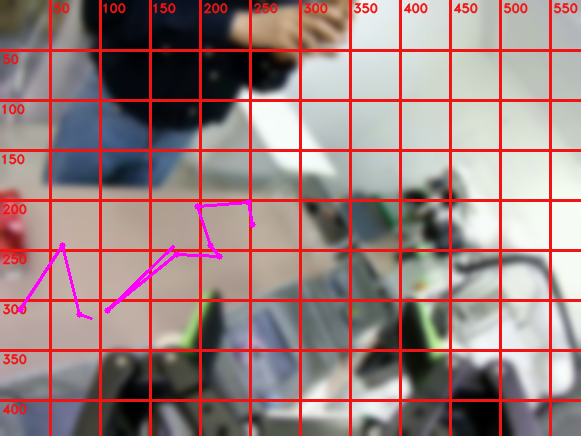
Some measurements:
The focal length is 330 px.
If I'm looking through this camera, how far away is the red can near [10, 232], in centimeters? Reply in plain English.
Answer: Somewhere near 34.7 centimeters.
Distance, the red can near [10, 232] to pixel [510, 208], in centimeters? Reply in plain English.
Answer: It's about 341.5 centimeters.
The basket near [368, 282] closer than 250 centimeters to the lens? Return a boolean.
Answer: true
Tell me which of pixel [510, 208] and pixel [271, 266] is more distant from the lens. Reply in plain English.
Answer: Pixel [510, 208] is the more distant one.
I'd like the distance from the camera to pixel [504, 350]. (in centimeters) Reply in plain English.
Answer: About 155.0 centimeters from the camera.
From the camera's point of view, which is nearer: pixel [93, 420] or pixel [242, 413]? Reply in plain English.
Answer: Pixel [93, 420] is closer to the camera.
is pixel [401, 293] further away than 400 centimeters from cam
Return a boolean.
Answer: false
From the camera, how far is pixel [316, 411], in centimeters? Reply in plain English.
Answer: I'd say 57.4 centimeters.
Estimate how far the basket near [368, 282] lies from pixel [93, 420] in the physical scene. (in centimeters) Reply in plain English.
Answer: Looks like 101.6 centimeters.
